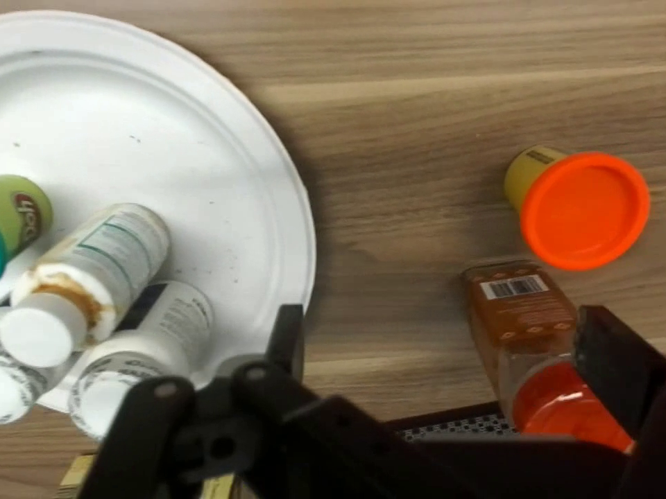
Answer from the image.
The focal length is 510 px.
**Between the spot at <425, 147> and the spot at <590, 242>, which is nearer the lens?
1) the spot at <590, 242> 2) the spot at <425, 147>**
1

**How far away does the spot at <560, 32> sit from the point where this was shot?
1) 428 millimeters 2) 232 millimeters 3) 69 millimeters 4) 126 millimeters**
2

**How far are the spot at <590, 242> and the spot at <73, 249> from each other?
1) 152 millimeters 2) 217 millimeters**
2

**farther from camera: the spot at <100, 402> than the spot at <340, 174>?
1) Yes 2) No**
2

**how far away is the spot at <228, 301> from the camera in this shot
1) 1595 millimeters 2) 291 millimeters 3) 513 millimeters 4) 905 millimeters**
2

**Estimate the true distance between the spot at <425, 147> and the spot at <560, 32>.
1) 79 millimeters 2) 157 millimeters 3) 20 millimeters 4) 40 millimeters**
1

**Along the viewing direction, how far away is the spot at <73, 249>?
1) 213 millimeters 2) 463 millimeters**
1

